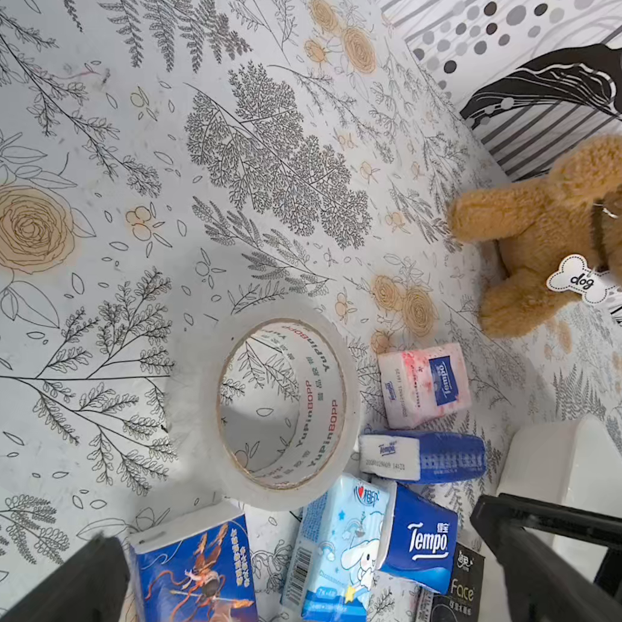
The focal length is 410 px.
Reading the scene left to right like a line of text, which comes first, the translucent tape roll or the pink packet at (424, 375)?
the translucent tape roll

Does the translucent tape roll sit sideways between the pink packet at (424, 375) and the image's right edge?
no

